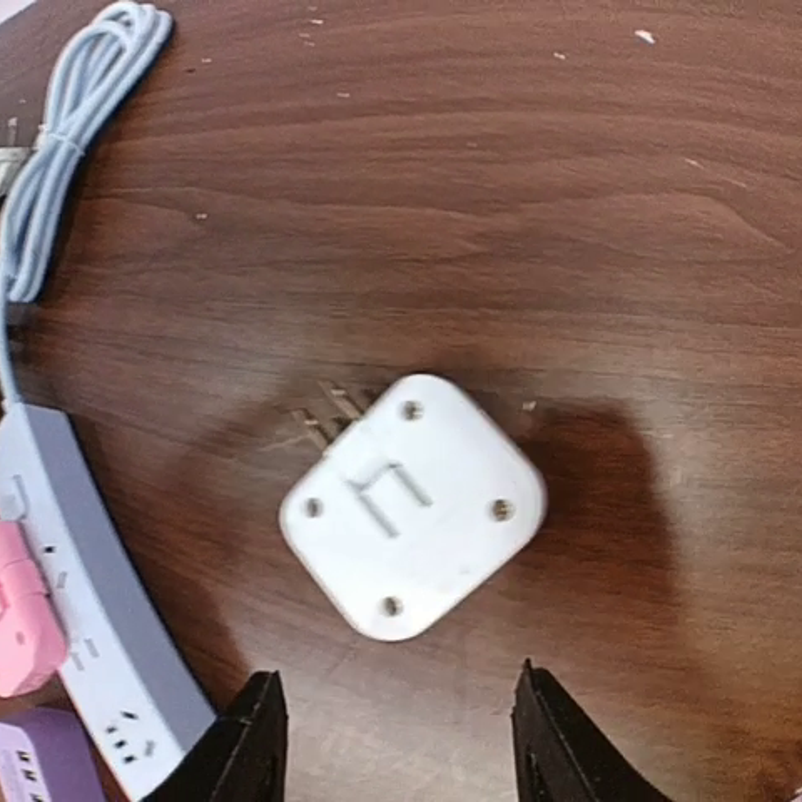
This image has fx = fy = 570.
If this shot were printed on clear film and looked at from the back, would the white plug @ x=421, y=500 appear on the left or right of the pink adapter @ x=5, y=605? left
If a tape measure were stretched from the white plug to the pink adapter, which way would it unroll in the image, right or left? left
